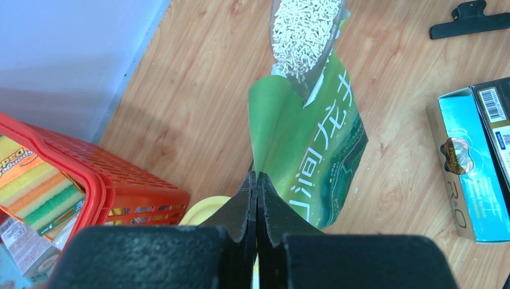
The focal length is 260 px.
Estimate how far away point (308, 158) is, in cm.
22.7
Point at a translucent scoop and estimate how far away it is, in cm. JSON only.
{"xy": [303, 87], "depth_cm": 20.2}
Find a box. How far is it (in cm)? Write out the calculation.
Pixel: (470, 123)
Edges: (468, 88), (468, 237)
Apparent span = 237 − 88 = 149 px
Physical span ≈ 19.3 cm
Distance = focal length × physical span / apparent span = 260 × 19.3 / 149 = 33.7 cm
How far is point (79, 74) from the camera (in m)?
0.484
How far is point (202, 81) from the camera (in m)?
0.497
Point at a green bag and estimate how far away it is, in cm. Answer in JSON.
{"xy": [308, 138], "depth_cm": 21.7}
